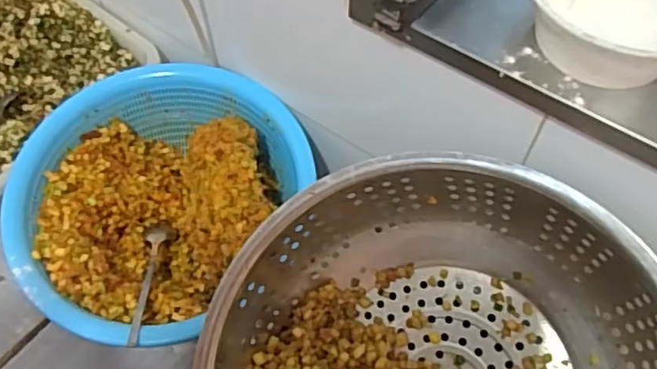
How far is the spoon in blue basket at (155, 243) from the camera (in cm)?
65.7
